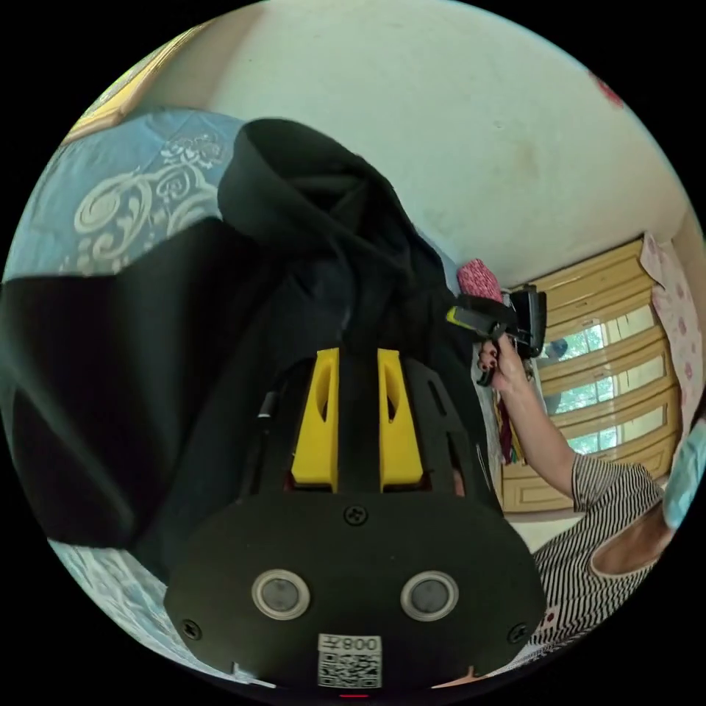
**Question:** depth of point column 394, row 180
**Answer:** 45.5 cm, roughly.

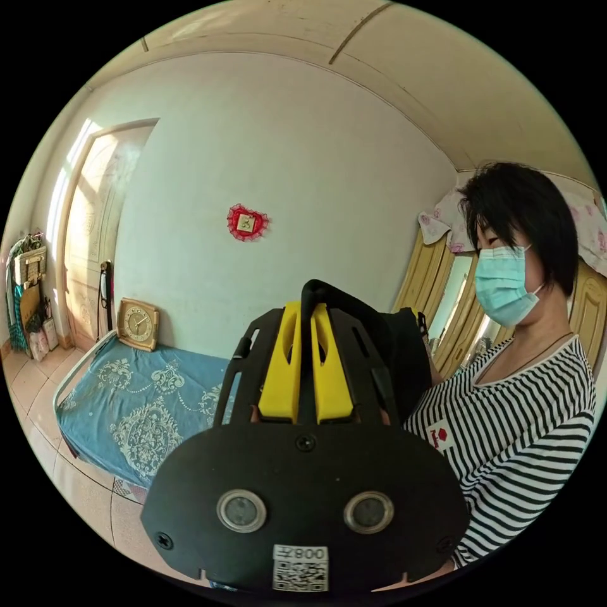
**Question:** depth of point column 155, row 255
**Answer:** 104.1 cm, roughly.

